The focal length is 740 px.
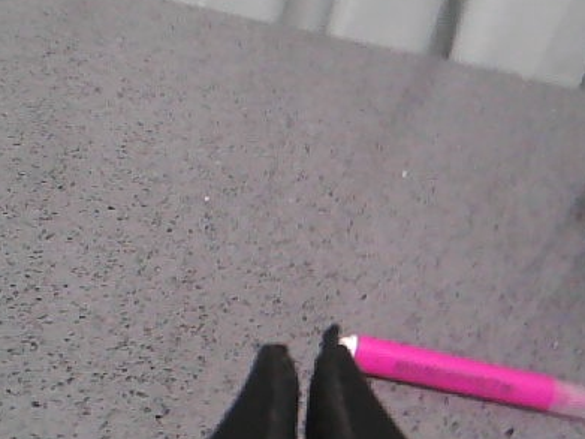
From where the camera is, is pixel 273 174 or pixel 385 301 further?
pixel 273 174

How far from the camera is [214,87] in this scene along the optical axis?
49.2cm

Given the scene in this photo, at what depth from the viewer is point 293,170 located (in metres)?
0.44

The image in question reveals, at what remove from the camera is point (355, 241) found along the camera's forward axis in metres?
0.40

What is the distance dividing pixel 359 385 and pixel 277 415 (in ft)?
0.04

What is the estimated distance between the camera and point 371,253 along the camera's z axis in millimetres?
396

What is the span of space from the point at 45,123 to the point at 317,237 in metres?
0.16

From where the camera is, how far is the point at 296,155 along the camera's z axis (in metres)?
0.45

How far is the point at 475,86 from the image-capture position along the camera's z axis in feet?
1.99

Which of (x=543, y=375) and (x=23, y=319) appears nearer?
(x=23, y=319)

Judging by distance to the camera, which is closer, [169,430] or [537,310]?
[169,430]

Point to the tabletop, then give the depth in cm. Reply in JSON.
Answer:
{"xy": [68, 203], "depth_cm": 36.5}

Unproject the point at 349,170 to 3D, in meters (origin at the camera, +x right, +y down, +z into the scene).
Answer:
(0.035, -0.031, 0.455)

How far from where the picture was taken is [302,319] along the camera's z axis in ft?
1.13

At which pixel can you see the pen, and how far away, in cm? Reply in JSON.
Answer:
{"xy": [481, 382], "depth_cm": 32.8}

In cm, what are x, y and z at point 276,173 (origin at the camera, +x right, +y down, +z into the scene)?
(-1.0, -2.7, 43.2)

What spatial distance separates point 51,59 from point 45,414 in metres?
0.26

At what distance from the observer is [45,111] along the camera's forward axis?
16.50 inches

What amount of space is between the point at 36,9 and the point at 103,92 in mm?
108
